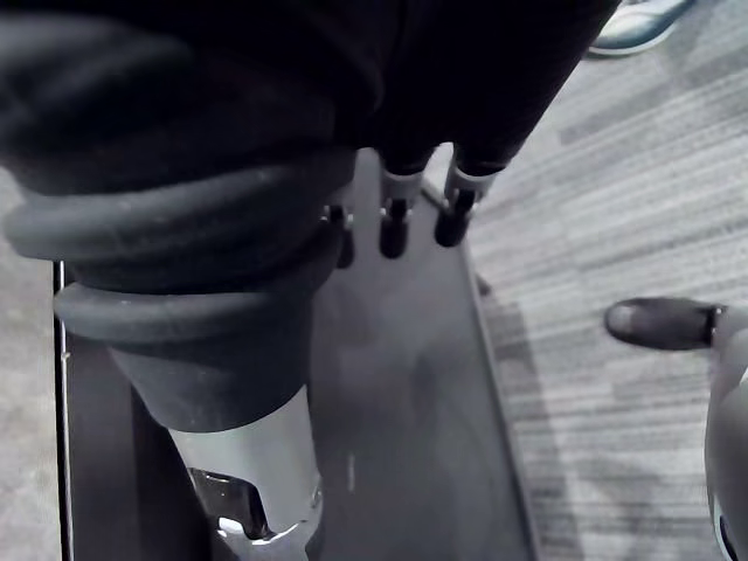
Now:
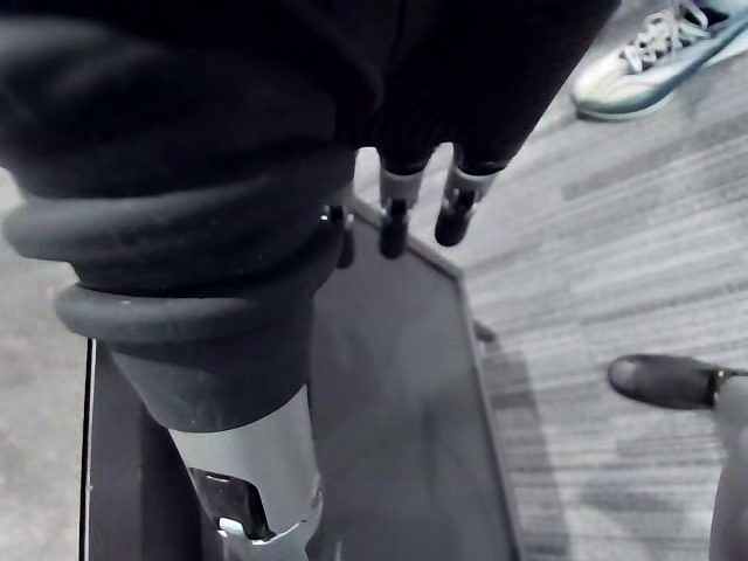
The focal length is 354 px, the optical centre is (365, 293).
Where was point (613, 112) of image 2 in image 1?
[612, 47]
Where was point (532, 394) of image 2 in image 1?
[528, 344]
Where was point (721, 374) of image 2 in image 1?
[719, 312]
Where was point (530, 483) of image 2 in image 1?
[526, 430]
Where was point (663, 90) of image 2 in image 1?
[664, 22]
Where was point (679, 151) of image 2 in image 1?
[679, 87]
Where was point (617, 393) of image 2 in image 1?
[614, 338]
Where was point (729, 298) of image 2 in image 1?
[728, 237]
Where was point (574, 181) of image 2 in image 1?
[571, 124]
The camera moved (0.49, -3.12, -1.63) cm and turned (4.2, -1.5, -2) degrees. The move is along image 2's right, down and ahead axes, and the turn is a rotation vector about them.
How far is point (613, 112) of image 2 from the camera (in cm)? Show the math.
Same point in image 1: (612, 47)
Lens distortion: small
With the camera's turn undone = (612, 47) rotated by (-4.2, 1.5, 2) degrees = (622, 88)
Parallax in y = 88 - 112 = -24 px
Pixels from centre = 88 - 293 = -205 px
Depth = (focal length · move down - pixels from centre · move ahead) / parallax = (354 · (-3.12) - (-205) · (-1.63)) / (-24) = (-1104.48 - 334.15) / (-24) = -1438.63 / (-24) = 59.9 cm
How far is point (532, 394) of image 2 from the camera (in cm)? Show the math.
Same point in image 1: (528, 344)
Lens distortion: small
With the camera's turn undone = (528, 344) rotated by (-4.2, 1.5, 2) degrees = (539, 378)
Parallax in y = 378 - 394 = -16 px
Pixels from centre = 378 - 293 = 85 px
Depth = (focal length · move down - pixels from centre · move ahead) / parallax = (354 · (-3.12) - 85 · (-1.63)) / (-16) = (-1104.48 - (-138.55)) / (-16) = -965.93 / (-16) = 60.4 cm
